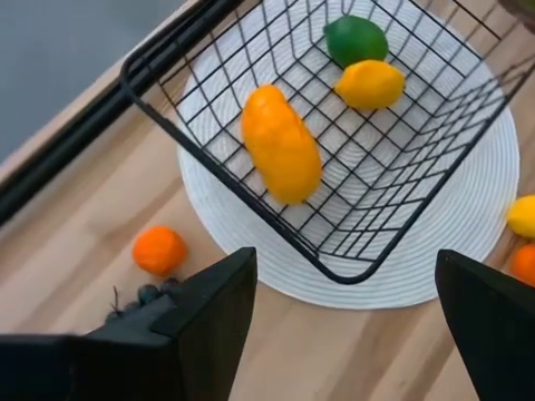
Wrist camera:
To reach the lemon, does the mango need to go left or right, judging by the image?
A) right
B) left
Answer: A
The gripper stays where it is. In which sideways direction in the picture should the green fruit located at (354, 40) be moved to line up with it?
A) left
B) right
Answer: A
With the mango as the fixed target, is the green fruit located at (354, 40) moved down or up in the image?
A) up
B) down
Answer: B
